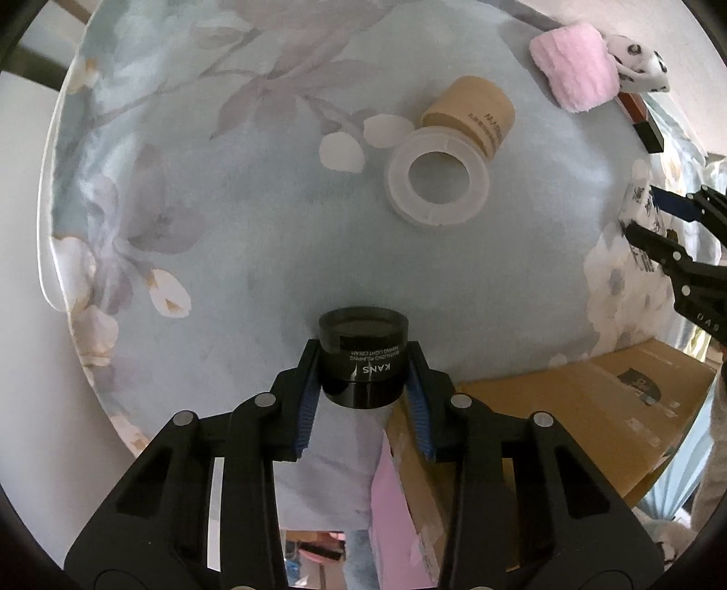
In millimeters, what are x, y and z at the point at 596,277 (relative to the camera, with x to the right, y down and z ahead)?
(171, -18, 151)

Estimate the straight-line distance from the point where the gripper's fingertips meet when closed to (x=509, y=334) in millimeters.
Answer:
82

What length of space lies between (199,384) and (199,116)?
12.8cm

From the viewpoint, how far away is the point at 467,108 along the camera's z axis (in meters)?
0.084

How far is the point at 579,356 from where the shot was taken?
0.531 feet

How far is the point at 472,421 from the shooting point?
0.234 ft

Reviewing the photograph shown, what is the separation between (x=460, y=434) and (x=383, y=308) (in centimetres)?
6.3

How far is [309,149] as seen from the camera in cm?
10.0

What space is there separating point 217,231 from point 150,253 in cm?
3.7

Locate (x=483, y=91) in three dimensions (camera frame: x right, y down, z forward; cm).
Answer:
(5.0, -8.7, 8.4)

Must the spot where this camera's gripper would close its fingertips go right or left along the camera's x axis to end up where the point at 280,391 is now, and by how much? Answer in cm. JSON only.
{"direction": "left", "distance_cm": 2.8}

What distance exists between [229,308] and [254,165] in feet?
0.200

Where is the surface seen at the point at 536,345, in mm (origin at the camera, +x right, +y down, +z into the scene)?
(106, 27, 145)

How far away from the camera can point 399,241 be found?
0.116 m

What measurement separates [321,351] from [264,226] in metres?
0.056

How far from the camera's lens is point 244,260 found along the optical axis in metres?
0.107

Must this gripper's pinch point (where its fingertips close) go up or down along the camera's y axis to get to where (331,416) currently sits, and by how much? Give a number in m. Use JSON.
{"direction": "down", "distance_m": 0.028}

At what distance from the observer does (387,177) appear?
0.105 metres

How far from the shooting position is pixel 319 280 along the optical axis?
0.375 feet

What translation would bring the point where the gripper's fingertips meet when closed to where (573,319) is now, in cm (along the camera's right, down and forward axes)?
(14.4, -2.2, 2.0)

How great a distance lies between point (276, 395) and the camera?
0.289ft
